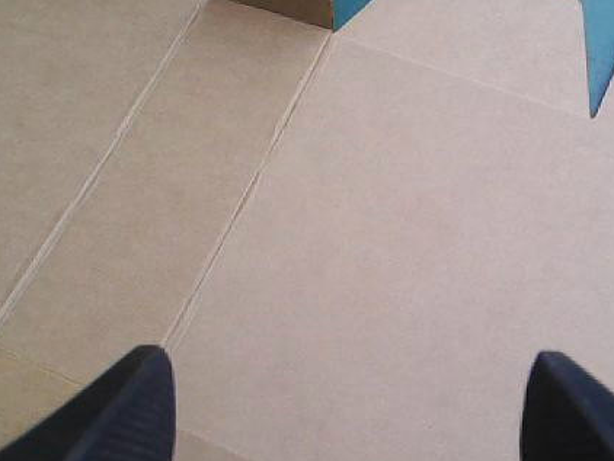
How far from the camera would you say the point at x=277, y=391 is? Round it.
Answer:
41 centimeters
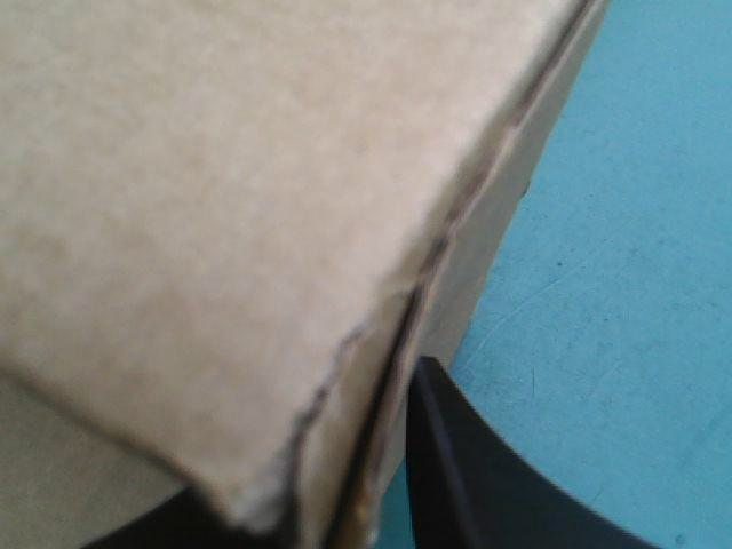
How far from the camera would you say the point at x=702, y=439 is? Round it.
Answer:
23 centimeters
